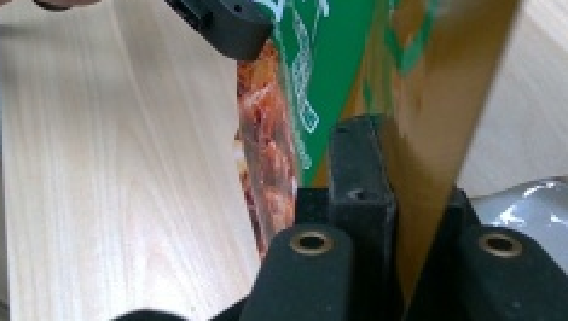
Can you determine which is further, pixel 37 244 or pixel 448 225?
pixel 37 244

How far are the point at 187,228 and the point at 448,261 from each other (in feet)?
0.62

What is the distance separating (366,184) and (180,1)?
124 mm

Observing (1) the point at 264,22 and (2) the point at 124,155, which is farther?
(2) the point at 124,155

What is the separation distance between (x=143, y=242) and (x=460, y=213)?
0.659ft

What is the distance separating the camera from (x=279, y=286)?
63 millimetres

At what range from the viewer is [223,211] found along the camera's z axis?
0.25 m

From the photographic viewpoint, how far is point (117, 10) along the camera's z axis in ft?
1.16

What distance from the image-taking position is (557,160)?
0.22 meters

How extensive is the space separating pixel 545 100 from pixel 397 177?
191 mm

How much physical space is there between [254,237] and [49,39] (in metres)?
0.22

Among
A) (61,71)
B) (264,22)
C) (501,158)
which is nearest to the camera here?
(264,22)

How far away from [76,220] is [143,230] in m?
0.04

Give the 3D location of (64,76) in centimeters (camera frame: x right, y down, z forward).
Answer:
(-13.5, -5.3, 33.1)

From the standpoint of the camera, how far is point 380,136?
9.2cm

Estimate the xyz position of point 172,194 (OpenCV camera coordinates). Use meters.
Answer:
(-0.053, 0.016, 0.263)

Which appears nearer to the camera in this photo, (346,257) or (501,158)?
(346,257)

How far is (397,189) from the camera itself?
79 mm

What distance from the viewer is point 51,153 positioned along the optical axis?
298 millimetres

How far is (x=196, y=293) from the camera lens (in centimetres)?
23.2

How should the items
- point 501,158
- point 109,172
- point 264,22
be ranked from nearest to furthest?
point 264,22 → point 501,158 → point 109,172

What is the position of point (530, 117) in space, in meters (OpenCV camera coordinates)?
(0.113, -0.020, 0.233)

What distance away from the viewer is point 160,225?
0.26 m
